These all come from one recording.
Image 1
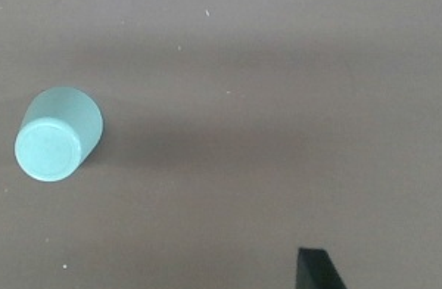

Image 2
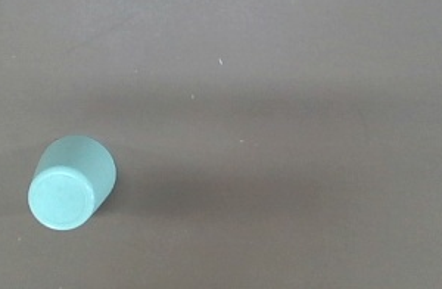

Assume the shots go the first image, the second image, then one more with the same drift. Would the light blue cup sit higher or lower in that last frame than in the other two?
Lower.
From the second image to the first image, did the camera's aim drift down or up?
Down.
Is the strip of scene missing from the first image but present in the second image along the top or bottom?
Top.
